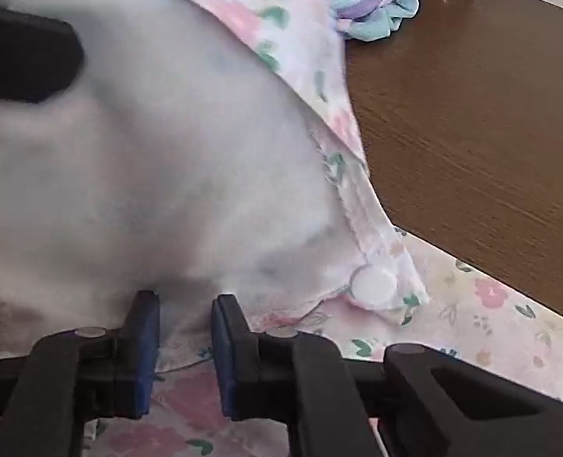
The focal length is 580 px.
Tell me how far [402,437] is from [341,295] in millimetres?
90

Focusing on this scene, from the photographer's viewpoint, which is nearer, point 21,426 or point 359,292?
point 21,426

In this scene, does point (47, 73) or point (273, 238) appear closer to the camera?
point (47, 73)

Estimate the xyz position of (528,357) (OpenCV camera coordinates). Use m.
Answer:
(0.080, 0.042, 0.171)

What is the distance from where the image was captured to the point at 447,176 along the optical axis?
0.261 meters

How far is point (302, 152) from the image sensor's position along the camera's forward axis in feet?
0.468

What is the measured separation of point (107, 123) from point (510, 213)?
0.189 m

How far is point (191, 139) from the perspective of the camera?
12.4 centimetres

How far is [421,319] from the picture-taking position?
18.1cm

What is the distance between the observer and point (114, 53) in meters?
0.110

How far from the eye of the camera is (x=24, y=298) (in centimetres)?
12.5

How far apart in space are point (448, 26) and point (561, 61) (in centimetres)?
9.3

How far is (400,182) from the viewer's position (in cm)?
25.3

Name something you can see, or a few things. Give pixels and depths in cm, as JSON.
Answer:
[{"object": "table", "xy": [536, 124], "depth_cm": 30.8}]

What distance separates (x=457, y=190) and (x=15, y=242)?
0.634 ft

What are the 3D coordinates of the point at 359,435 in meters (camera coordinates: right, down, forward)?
(0.010, 0.026, 0.069)

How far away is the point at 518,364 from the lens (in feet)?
0.554

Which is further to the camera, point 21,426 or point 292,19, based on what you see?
point 292,19
